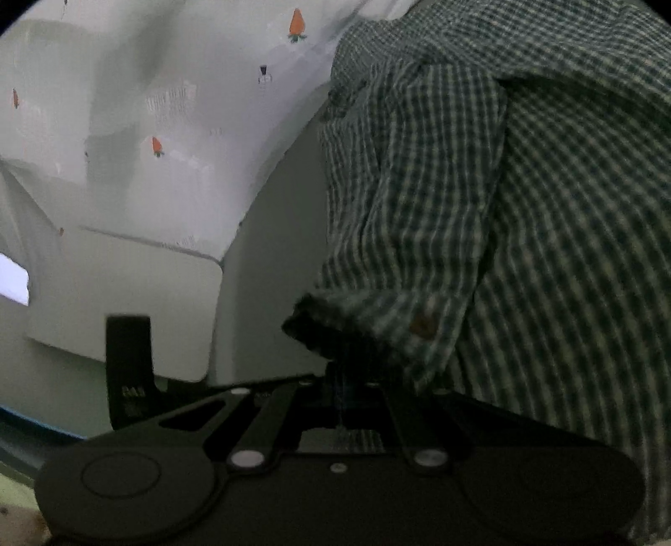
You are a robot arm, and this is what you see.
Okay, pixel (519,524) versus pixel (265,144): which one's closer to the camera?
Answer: Pixel (519,524).
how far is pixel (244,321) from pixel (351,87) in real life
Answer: 425 mm.
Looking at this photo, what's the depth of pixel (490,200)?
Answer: 170 mm.
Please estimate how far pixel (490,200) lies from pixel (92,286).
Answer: 937 mm.
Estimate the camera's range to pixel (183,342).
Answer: 725 mm.
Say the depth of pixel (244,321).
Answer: 533 mm.
